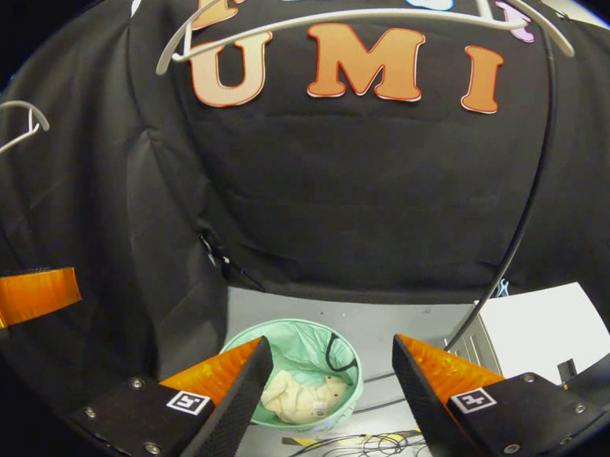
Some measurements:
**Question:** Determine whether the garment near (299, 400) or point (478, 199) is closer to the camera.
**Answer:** The garment near (299, 400)

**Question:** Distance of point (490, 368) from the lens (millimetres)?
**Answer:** 421 millimetres

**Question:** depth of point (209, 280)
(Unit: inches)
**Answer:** 46.6 inches

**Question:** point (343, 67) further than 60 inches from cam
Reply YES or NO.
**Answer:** NO

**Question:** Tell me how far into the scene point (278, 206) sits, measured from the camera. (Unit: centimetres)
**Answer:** 96.7 centimetres

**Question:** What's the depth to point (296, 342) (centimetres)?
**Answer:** 71.5 centimetres

